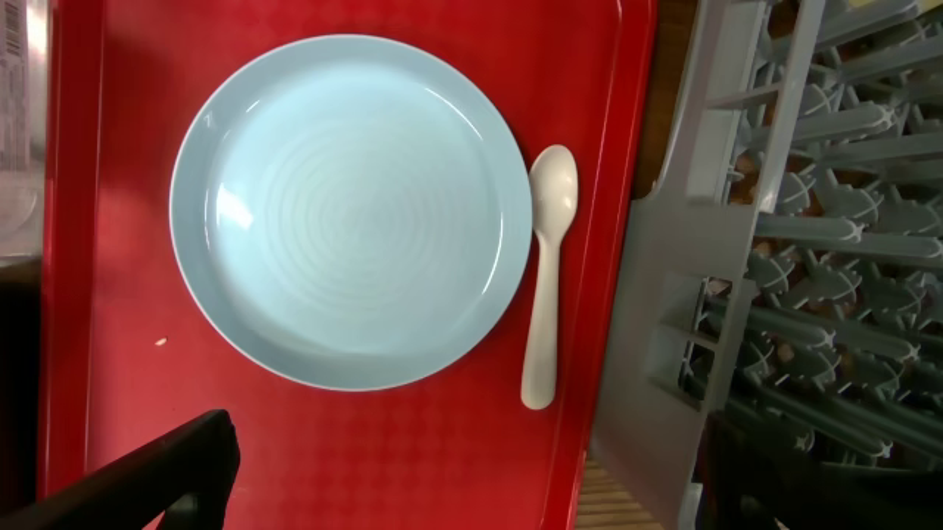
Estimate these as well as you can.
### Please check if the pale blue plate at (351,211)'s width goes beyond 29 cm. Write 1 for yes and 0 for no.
0

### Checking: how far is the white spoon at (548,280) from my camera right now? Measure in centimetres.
Close to 28 cm.

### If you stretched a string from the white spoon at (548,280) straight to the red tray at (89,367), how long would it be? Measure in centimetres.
roughly 26 cm

